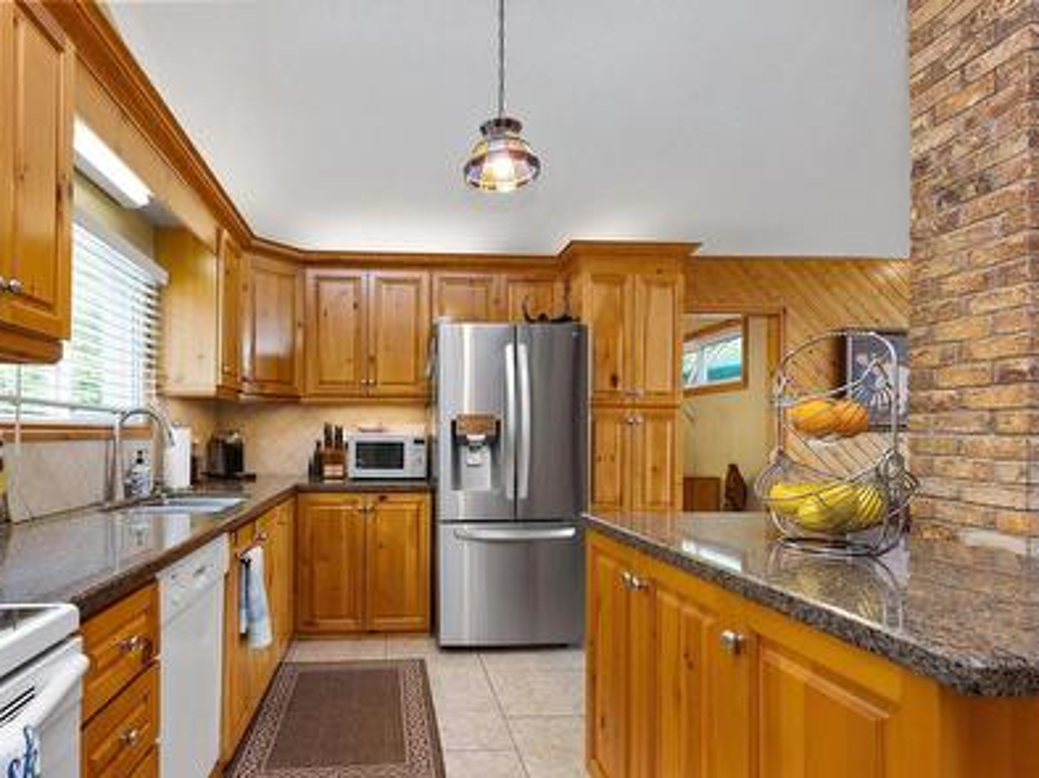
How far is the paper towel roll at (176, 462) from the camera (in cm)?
317.8
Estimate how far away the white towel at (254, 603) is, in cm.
241.2
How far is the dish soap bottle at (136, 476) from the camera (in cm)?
276.0
